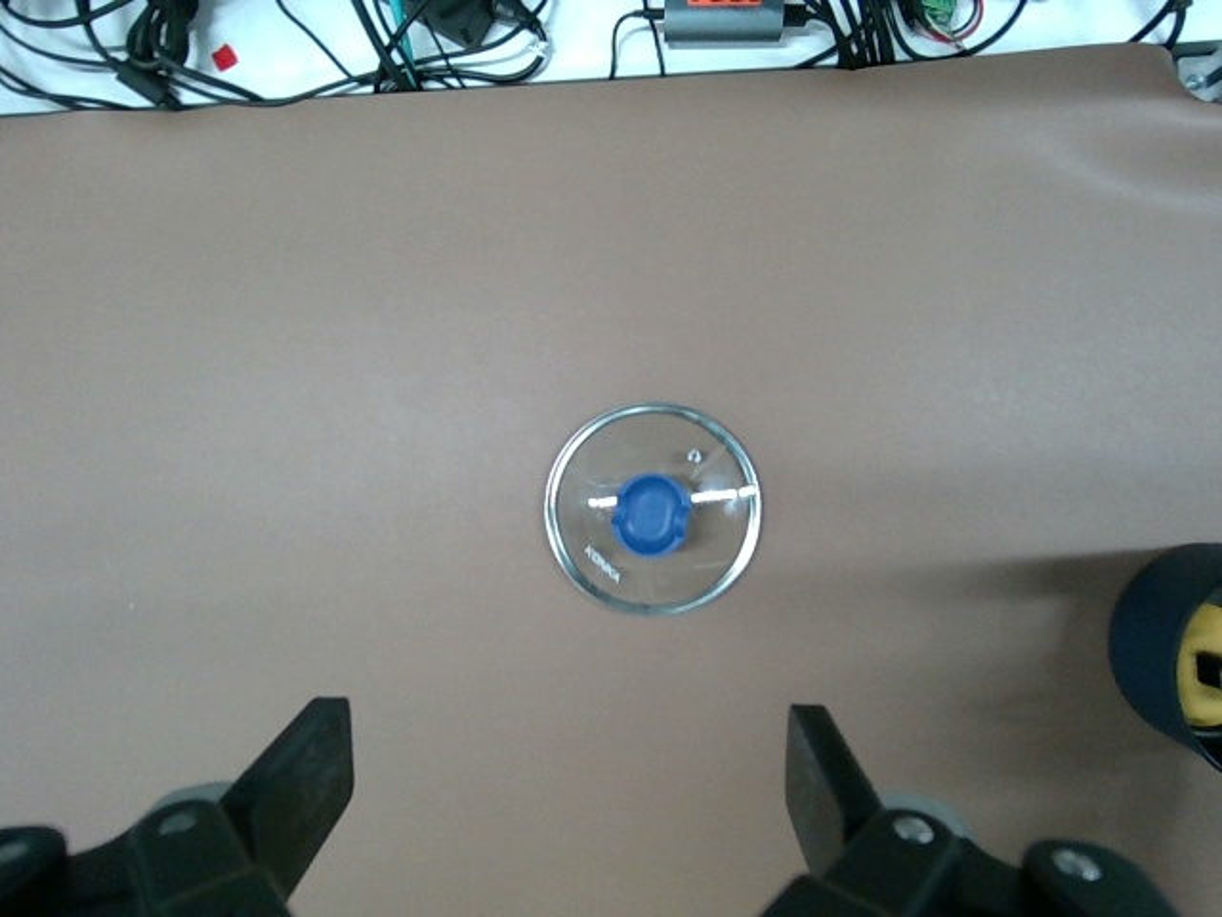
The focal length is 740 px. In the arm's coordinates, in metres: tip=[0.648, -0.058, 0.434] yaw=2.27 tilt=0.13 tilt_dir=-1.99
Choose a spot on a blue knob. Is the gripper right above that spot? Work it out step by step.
Blue knob: pixel (652, 505)
Spot straight below the gripper: (636, 557)
Error right in the picture ≈ 0.014 m
Error up in the picture ≈ 0.043 m
Picture right, in the arm's axes = (cos(yaw), sin(yaw)) = (cos(2.27), sin(2.27)) = (-0.644, 0.765)
Picture up, in the arm's axes = (-sin(yaw), cos(yaw)) = (-0.765, -0.644)
Move = error right × picture right + error up × picture up = 0.014 × (-0.644, 0.765) + 0.043 × (-0.765, -0.644) = (-0.042, -0.017) m
Goal = tip + move = (0.648, -0.058) + (-0.042, -0.017) = (0.606, -0.075) m
Length of the move = √((-0.042)² + (-0.017)²) = 0.045 m
Lined up (within 0.02 m)? 0.045 ≥ 0.02, so no
